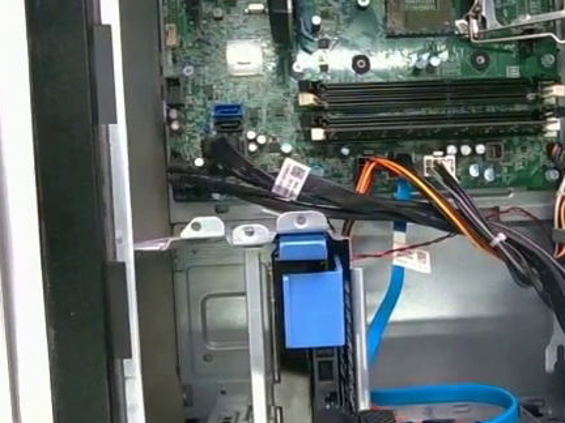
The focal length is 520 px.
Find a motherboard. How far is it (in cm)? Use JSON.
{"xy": [317, 48], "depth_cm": 32.2}
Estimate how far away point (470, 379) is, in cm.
35.0
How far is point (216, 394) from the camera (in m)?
0.34
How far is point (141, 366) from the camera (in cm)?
17.4
